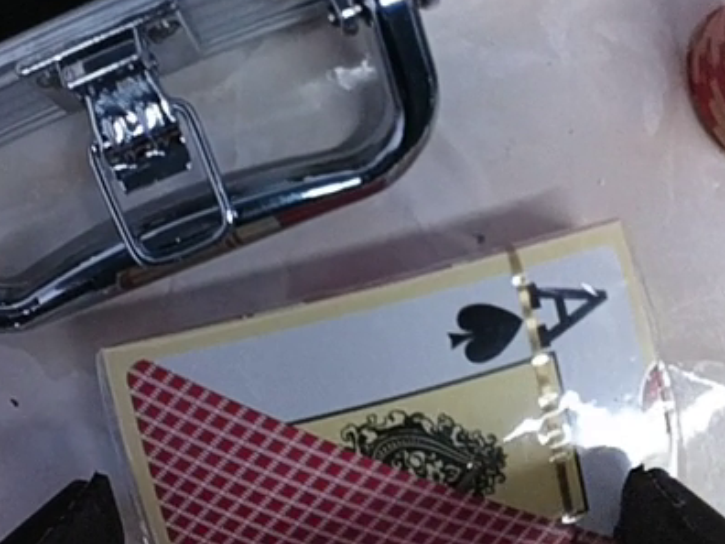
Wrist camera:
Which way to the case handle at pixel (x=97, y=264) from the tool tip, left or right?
left
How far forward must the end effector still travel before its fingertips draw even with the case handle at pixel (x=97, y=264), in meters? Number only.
0.030
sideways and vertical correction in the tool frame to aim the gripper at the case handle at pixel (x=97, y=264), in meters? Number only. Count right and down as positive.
-0.047, -0.029
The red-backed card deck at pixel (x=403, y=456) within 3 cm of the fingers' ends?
yes
